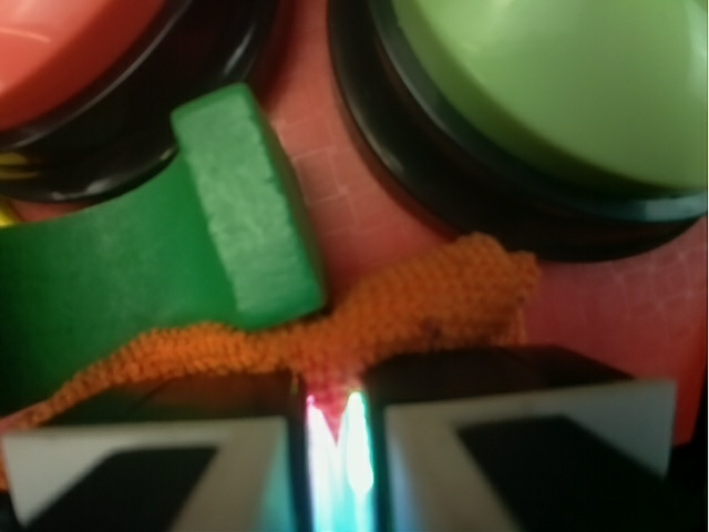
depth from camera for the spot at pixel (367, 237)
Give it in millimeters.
~73 millimeters
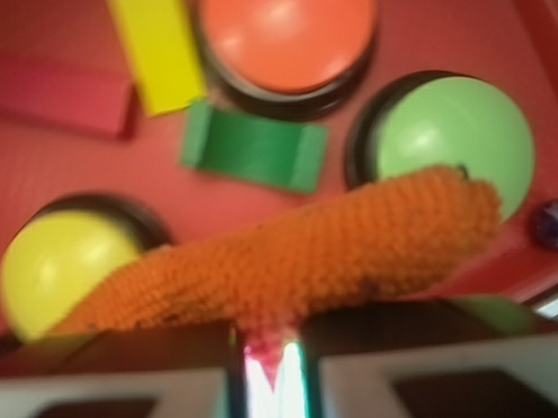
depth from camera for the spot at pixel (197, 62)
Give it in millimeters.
~177 millimeters
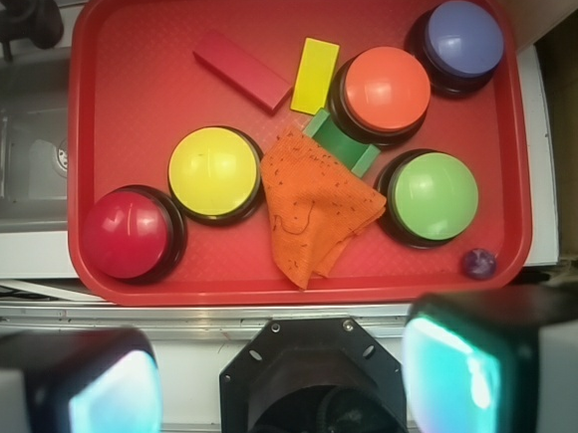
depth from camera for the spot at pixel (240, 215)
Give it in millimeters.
~273 millimeters
